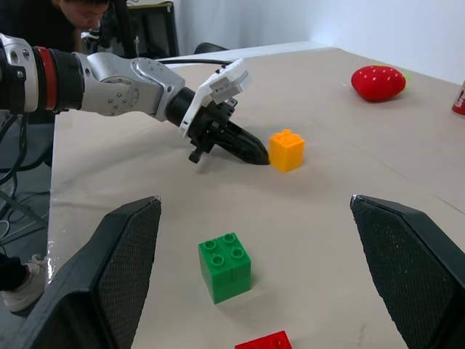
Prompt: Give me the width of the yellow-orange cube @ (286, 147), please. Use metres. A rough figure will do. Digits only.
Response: 0.04

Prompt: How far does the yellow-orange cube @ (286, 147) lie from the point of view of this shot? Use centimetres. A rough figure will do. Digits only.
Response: 33

